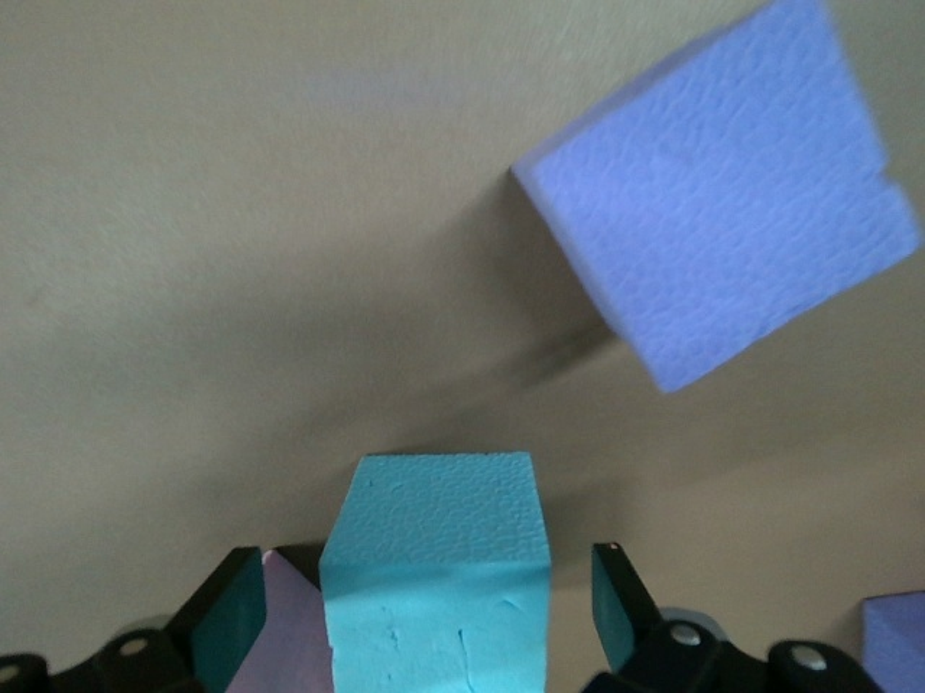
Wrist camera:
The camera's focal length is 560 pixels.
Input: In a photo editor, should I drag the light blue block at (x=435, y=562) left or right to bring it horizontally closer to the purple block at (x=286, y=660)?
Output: left
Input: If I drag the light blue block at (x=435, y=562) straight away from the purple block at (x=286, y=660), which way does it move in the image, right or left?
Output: right
